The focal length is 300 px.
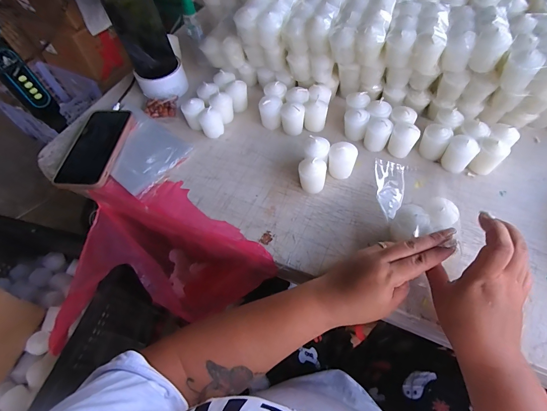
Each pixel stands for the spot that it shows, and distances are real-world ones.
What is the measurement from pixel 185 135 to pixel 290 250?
27.0cm

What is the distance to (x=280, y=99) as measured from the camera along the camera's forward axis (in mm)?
488

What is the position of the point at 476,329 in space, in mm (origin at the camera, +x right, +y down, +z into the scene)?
(184, 112, 269)

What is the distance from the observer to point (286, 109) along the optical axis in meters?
0.469

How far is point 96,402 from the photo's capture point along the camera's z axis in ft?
0.776

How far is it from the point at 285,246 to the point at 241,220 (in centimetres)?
7.2

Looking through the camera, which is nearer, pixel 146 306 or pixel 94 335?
pixel 94 335

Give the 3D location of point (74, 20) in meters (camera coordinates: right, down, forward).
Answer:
(-0.810, -0.752, 1.227)

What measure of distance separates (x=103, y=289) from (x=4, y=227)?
11.73 inches

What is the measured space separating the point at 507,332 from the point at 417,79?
0.363 m

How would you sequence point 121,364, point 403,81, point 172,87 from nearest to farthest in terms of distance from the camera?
point 121,364 → point 403,81 → point 172,87

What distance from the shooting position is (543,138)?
46.4 centimetres

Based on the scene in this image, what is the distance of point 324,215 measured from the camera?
1.346 ft

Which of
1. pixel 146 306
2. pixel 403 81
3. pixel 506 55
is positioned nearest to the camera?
pixel 506 55

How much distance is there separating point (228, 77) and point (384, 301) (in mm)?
444

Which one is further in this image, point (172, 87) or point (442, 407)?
point (172, 87)

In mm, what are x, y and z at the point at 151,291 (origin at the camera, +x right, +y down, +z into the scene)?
(-184, 129, 461)

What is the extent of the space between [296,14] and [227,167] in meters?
0.257

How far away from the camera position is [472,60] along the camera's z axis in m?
0.399

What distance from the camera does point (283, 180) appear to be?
0.449m

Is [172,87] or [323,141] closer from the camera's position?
[323,141]

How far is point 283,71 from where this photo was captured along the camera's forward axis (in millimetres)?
524

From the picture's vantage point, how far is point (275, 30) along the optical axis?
0.445 m
